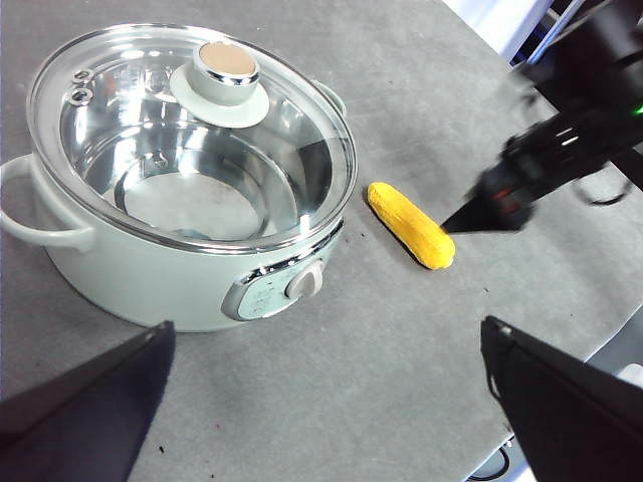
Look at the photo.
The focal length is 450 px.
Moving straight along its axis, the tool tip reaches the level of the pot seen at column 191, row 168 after 35 cm.
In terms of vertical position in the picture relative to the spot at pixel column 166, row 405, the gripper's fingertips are further up.
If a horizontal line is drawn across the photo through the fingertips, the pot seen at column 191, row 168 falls above it.
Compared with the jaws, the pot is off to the left.
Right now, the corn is 40 cm from the gripper tips.
